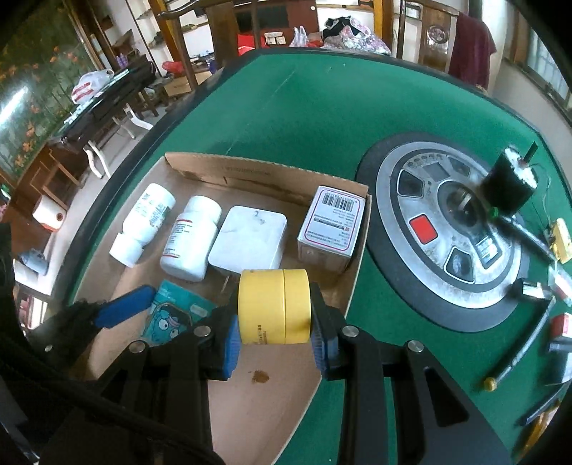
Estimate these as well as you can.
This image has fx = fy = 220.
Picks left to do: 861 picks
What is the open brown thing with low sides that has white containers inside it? It is a cardboard box.
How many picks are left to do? There are 861 picks left to do.
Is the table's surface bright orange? No, the table's surface is green.
The round grey control panel at 447,236: more than 0.3 meters from the lens or not? (Y/N) N.
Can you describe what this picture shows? A black gripper holds a yellow roll over a cardboard box containing white bottles and small packages, on a table with a round grey panel and various objects to the right.
